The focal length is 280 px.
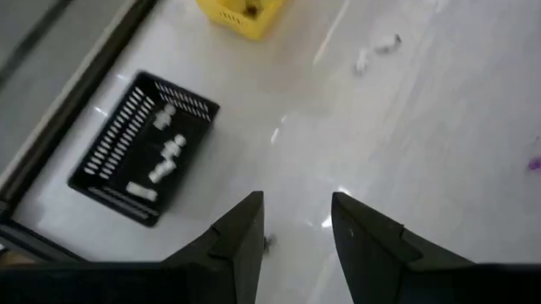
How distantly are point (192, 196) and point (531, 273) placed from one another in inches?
13.79

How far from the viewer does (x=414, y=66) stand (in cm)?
39.7

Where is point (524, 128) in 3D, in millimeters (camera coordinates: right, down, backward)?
(343, -32, -374)

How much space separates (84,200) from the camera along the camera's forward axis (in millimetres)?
356

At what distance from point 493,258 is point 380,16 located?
0.359 metres

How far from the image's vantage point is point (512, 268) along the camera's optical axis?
0.114 ft

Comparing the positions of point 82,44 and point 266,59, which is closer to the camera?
point 266,59

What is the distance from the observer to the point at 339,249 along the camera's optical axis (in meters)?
0.096

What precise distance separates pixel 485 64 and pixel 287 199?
34.5cm

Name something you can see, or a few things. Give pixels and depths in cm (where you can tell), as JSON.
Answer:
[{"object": "black basket", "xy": [145, 147], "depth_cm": 36.5}, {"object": "black spider", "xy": [268, 244]}]

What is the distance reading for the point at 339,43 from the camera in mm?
408

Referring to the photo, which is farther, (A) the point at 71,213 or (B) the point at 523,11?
(B) the point at 523,11

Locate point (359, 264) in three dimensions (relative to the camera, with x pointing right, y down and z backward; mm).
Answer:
(25, 32, -79)

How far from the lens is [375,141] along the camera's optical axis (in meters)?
0.372

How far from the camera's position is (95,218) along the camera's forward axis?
35.1 centimetres

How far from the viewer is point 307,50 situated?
1.329ft

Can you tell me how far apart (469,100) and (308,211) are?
272 mm

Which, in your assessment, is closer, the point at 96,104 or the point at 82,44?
the point at 96,104
